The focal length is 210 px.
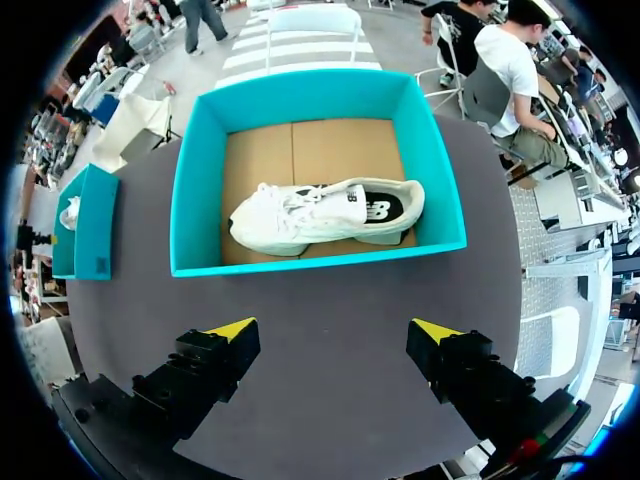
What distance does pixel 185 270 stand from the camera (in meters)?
0.205

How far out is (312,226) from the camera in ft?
0.847

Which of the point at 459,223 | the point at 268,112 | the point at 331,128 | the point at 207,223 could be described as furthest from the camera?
the point at 331,128

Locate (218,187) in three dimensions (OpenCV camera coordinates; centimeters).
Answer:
(-21.7, -10.9, 34.0)

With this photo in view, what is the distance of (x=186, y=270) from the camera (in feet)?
0.673

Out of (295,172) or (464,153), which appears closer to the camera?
(295,172)

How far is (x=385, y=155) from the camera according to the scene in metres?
0.374

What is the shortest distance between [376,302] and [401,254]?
157 mm

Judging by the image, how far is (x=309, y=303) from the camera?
346mm

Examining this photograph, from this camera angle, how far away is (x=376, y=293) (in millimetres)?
352

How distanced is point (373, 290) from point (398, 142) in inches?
11.50

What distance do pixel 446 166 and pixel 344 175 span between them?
18.5cm

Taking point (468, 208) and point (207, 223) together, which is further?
point (468, 208)

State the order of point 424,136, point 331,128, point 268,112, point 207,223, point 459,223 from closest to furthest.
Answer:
point 459,223 → point 424,136 → point 207,223 → point 268,112 → point 331,128

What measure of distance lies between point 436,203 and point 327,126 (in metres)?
0.260

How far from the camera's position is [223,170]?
35.6 centimetres

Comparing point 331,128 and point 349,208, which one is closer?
point 349,208

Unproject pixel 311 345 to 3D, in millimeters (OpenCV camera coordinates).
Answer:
(-40, 174, 338)

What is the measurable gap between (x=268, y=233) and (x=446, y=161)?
261mm

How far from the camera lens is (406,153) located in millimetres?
350

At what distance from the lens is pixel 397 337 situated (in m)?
0.345

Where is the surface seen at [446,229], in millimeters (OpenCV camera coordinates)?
(154, -23, 262)

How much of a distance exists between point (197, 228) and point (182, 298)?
0.582ft
